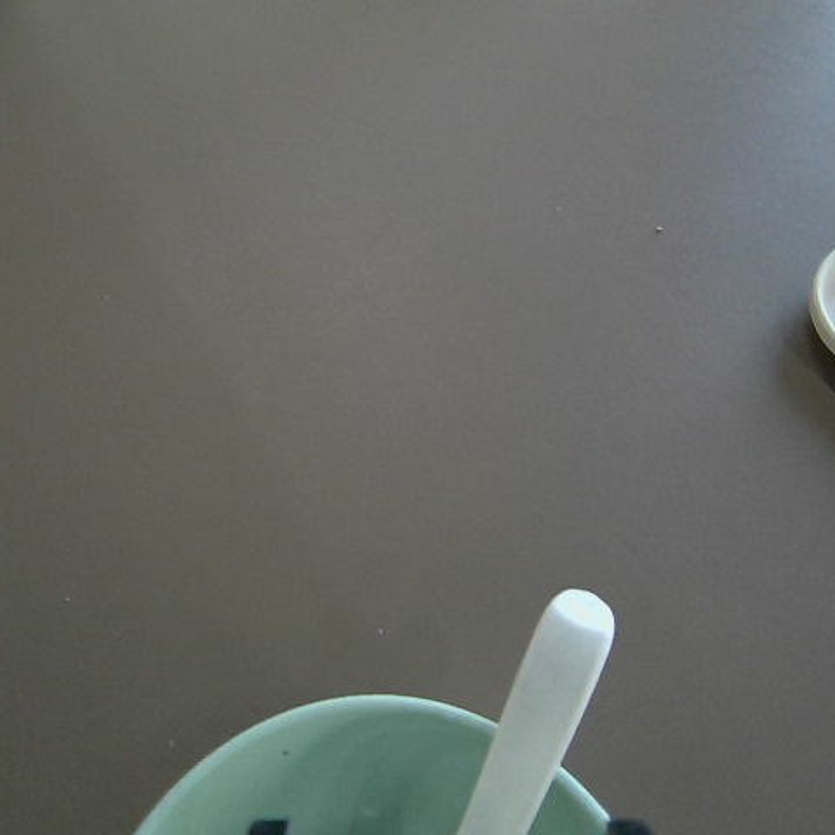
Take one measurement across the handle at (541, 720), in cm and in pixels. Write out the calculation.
Physical size ≈ 1.7 cm
Edge pixels: (505, 706), (574, 734)
Size in the image = sqrt((574 - 505)^2 + (734 - 706)^2) = 74 px
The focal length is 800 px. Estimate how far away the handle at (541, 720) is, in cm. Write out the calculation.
Depth = focal length * physical size / size in the image = 800 * 1.7 / 74 = 18.4 cm
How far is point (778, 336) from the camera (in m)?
0.31
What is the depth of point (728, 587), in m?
0.26
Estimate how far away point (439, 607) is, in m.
0.27
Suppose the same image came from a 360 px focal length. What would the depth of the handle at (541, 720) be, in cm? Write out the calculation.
Depth = focal length * physical size / size in the image = 360 * 1.7 / 74 = 8.3 cm
